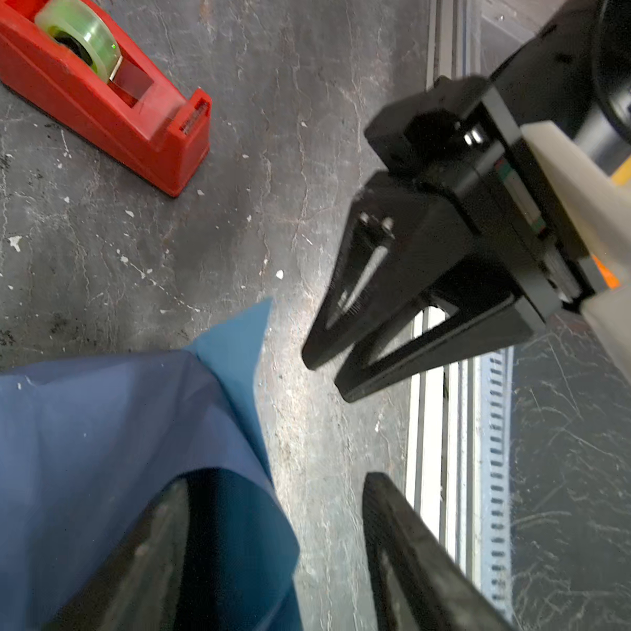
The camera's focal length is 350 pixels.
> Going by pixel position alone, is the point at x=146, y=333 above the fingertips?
Yes.
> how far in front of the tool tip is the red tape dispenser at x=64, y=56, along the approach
0.207 m.
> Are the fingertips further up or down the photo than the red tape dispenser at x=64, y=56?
Down.
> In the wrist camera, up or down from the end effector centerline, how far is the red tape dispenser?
Up by 0.117 m.
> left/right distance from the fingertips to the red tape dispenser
Left by 0.136 m.
